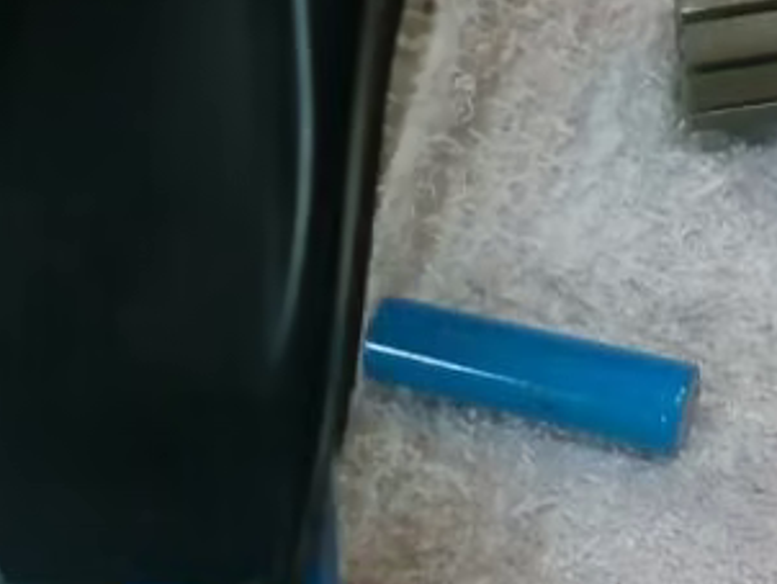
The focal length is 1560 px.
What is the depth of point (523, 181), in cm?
34.9
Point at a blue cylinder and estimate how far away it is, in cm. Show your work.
Location: (626, 397)
Edge pixels: (520, 412), (540, 330)
Size in the image = √((540 - 520)² + (412 - 330)²) = 84 px
True size ≈ 1.7 cm
Distance = focal length · true size / size in the image = 1560 · 1.7 / 84 = 31.6 cm
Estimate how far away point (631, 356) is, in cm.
30.5
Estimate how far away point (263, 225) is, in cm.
9.6
